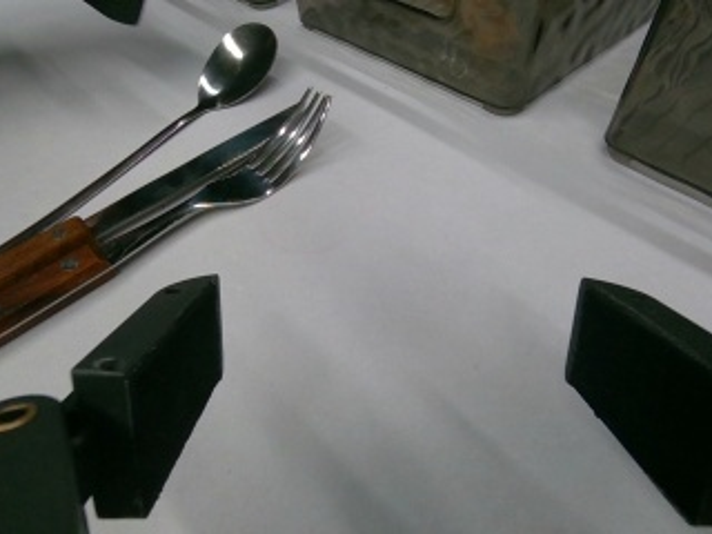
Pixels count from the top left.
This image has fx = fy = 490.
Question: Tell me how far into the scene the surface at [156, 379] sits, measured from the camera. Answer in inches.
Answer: 2.7 inches from the camera.

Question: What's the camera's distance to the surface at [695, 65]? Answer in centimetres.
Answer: I'd say 15.2 centimetres.

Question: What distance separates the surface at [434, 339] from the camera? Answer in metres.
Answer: Looks like 0.144 metres.

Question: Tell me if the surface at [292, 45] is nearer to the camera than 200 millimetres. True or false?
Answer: False

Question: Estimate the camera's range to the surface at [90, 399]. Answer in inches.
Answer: 2.4 inches, roughly.

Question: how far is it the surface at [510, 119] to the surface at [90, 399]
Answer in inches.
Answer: Close to 7.8 inches.

